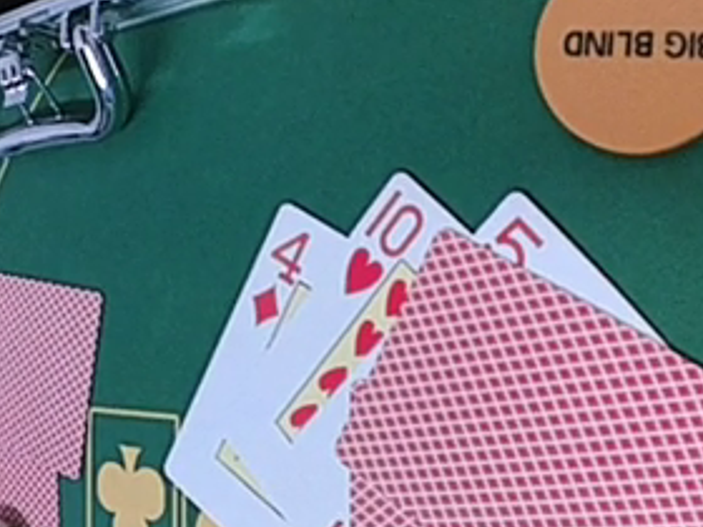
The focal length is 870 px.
Query: I'm trying to figure out if the spot at pixel (390, 440) or the spot at pixel (31, 28) is closer to the camera. Which?
A) the spot at pixel (390, 440) B) the spot at pixel (31, 28)
Result: A
Query: Camera distance of the spot at pixel (53, 485)?
A) 8 cm B) 28 cm C) 5 cm D) 15 cm
Result: B
Query: I want to know how far the spot at pixel (528, 470) is from the spot at pixel (287, 38).
A) 19 cm B) 13 cm
Result: B
Query: Give me the depth of the spot at pixel (347, 515).
A) 21 cm B) 12 cm
Result: A
Query: How far is the spot at pixel (528, 470) from me, looking through this camera?
A) 5 cm B) 9 cm C) 36 cm D) 18 cm
Result: D
Query: how far between the spot at pixel (31, 28) and the spot at pixel (347, 515)
A) 35 cm B) 5 cm C) 19 cm D) 10 cm
Result: C
Query: Guess how far the spot at pixel (435, 8) is from the lens.
A) 21 cm B) 33 cm C) 51 cm
Result: A
Query: Check: the spot at pixel (287, 38) nearer than 30 cm to camera?
A) No B) Yes
Result: B
